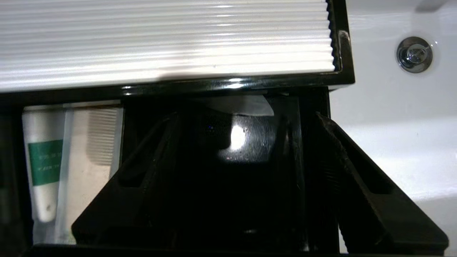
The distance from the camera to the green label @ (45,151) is 150mm.
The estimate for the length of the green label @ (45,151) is 27mm.
